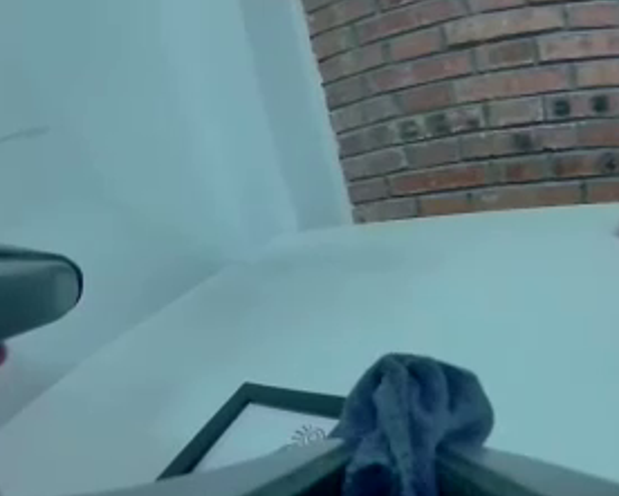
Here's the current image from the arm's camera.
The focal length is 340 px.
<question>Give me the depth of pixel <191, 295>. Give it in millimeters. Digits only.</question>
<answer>523</answer>
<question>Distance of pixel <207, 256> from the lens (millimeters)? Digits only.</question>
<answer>700</answer>
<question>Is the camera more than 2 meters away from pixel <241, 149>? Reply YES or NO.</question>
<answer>NO</answer>
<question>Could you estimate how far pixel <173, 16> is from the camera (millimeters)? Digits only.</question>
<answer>651</answer>
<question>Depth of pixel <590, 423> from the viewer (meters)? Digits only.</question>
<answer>0.121</answer>
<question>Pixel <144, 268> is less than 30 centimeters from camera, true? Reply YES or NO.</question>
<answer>NO</answer>
